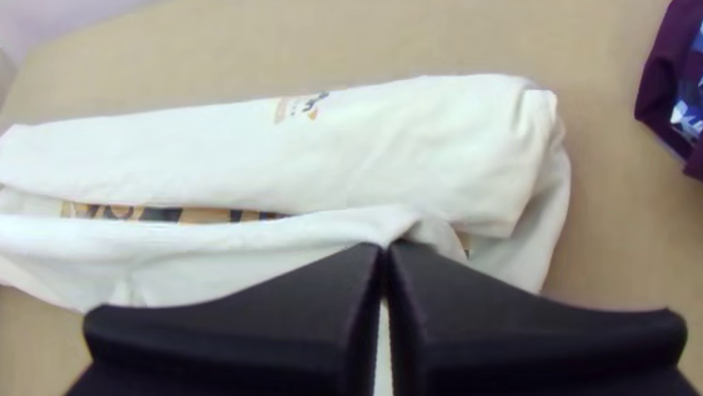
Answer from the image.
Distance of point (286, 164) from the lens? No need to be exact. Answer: 264 mm
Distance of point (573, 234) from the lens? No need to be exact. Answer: 242 mm
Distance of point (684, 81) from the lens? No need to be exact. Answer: 194 mm
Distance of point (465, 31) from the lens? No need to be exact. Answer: 320 mm
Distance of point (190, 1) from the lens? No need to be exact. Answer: 448 mm
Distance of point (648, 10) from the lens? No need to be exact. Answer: 276 mm
